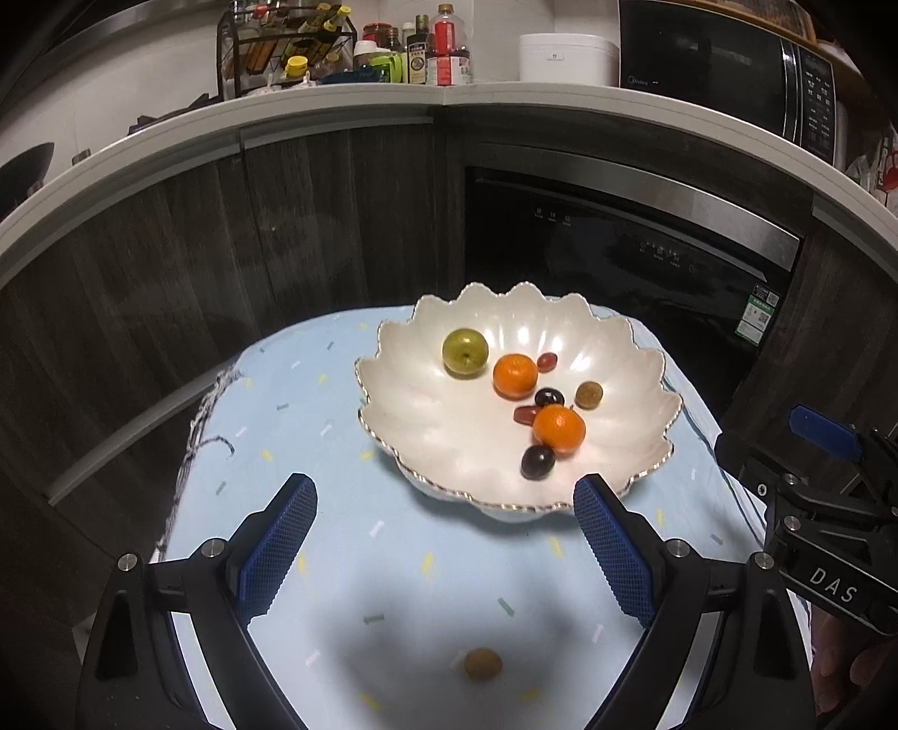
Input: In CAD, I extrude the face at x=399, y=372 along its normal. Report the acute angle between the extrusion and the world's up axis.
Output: approximately 51 degrees
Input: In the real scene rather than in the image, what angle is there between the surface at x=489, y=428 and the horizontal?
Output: approximately 1 degree
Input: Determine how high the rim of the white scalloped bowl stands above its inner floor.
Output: approximately 6 cm
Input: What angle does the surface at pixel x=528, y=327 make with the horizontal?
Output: approximately 45 degrees
